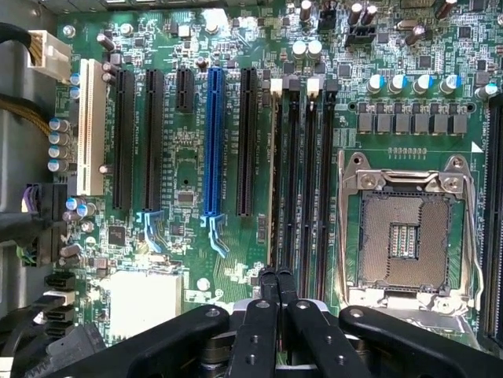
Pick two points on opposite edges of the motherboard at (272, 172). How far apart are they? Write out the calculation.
True size: about 27.1 cm
Endpoints: (52, 171), (489, 174)
Apparent size = sqrt((489 - 52)^2 + (174 - 171)^2) = 437 px
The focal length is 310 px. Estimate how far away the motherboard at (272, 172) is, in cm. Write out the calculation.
Distance from the camera = focal length * true size / apparent size = 310 * 27.1 / 437 = 19.2 cm
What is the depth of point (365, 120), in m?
0.179
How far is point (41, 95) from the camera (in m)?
0.206
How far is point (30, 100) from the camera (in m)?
0.201
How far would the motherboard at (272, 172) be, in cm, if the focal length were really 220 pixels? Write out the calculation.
Distance from the camera = focal length * true size / apparent size = 220 * 27.1 / 437 = 13.6 cm
